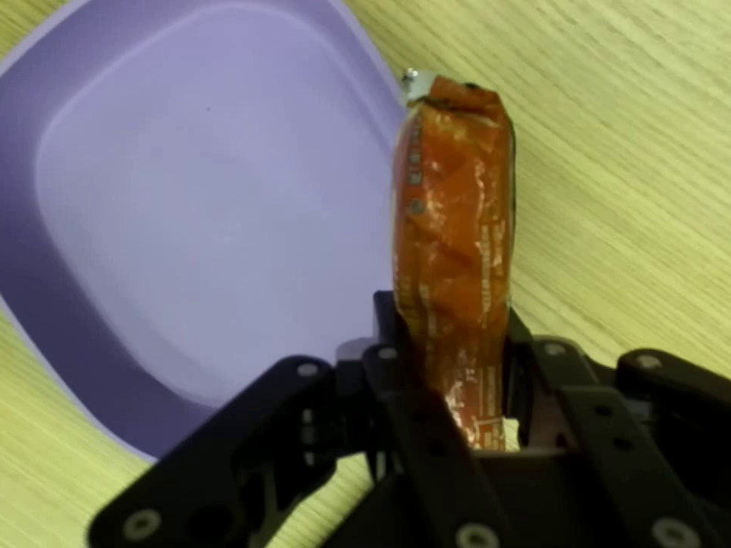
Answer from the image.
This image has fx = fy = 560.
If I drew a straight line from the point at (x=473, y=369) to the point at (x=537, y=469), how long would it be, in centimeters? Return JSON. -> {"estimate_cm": 5}
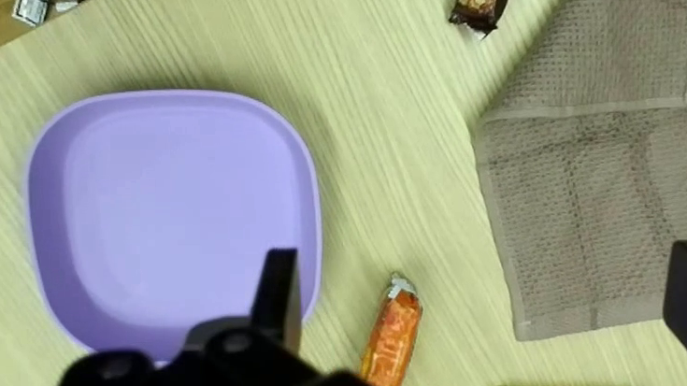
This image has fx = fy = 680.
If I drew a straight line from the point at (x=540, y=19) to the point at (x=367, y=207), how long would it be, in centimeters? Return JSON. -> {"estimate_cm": 17}
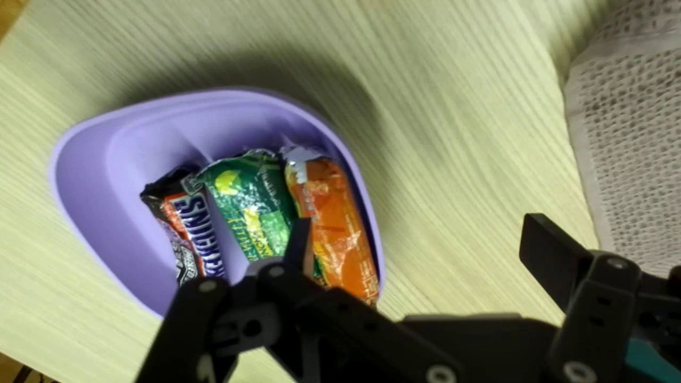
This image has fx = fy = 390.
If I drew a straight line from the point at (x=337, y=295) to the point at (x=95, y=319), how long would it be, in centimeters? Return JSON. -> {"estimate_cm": 35}
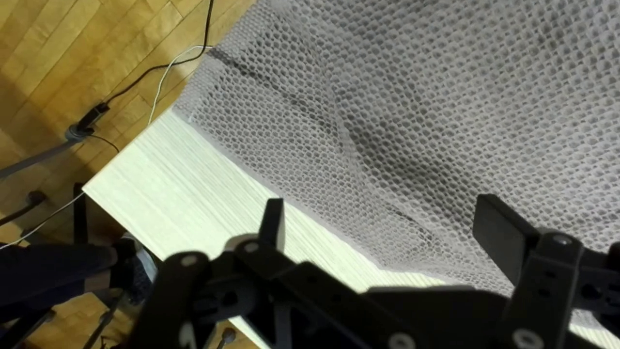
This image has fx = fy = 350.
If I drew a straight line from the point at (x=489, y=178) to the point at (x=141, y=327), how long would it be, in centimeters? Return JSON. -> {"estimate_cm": 20}
